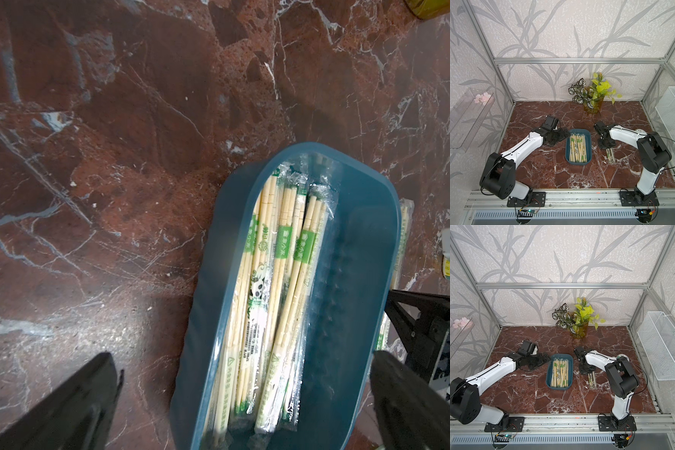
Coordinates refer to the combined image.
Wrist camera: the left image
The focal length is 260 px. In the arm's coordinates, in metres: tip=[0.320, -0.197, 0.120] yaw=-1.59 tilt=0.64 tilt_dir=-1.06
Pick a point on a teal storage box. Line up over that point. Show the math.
Teal storage box: at (364, 246)
Spot straight below the gripper: (160, 273)
Error right in the picture ~ 0.178 m
Error up in the picture ~ 0.002 m
Picture right, in the arm's axes = (cos(yaw), sin(yaw)) = (cos(-1.59), sin(-1.59)) = (-0.019, -1.000)
Picture up, in the arm's axes = (-sin(yaw), cos(yaw)) = (1.000, -0.019)
Move = error right * picture right + error up * picture up = 0.178 * (-0.019, -1.000) + 0.002 * (1.000, -0.019) = (-0.001, -0.178) m
New position = tip + move = (0.320, -0.197) + (-0.001, -0.178) = (0.319, -0.375) m
Distance to move = sqrt((-0.001)**2 + (-0.178)**2) = 0.178 m
Lined up before the move (within 0.02 m)? 0.178 >= 0.02, so no
